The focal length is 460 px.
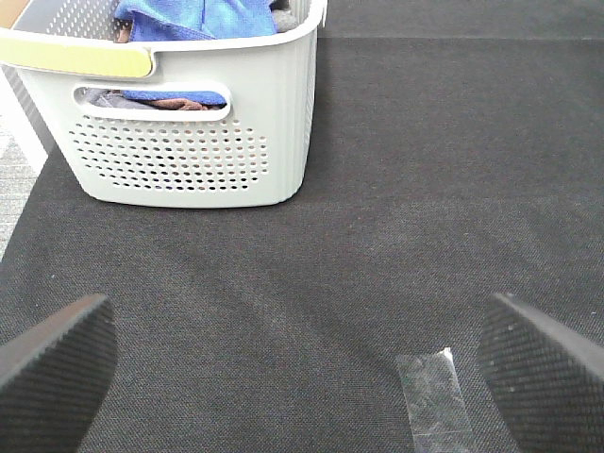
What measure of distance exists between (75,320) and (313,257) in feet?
1.123

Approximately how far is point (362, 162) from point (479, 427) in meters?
0.284

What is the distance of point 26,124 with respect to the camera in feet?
1.720

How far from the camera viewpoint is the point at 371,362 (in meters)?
0.369

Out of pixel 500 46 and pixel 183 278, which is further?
pixel 500 46

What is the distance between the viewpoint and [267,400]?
350 millimetres

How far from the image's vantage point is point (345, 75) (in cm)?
63.6

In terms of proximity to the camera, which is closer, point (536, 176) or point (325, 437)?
point (325, 437)

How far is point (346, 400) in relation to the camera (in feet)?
1.147

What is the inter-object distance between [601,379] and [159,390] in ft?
1.103

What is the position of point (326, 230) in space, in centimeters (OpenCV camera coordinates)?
(2.5, 2.4, 45.6)

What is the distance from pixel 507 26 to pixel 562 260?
440 mm

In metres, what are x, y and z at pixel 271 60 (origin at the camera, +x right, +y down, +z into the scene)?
(-0.021, -0.103, 0.333)

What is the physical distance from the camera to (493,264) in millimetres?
429

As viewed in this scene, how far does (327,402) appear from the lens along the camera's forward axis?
0.349m

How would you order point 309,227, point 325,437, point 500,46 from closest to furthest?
1. point 325,437
2. point 309,227
3. point 500,46

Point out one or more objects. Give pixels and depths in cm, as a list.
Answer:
- basket [190,142]: 39.3 cm
- towel [203,15]: 57.3 cm

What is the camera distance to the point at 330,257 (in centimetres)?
43.6
